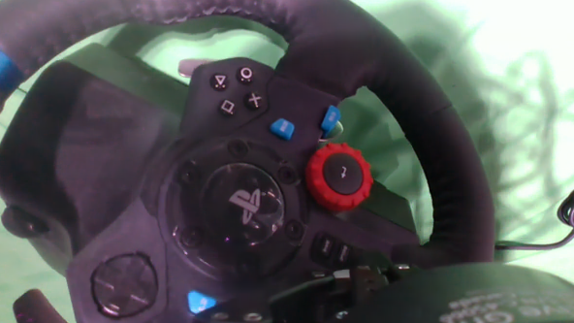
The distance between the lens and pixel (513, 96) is 35.0 cm.
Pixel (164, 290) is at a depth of 18.4 cm.
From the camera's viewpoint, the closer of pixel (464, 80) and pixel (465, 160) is pixel (465, 160).
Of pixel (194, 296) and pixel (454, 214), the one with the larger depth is pixel (454, 214).
